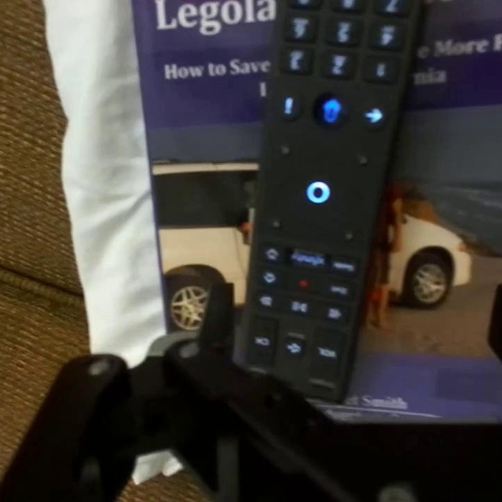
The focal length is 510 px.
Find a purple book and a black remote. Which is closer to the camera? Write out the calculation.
Purple book: at (470, 387), depth ≈ 19.7 cm
Black remote: at (328, 161), depth ≈ 17.6 cm
Compare the depths: 17.6 < 19.7
Closer: black remote
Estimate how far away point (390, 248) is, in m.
0.19
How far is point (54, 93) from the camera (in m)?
0.23
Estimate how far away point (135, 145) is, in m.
0.20
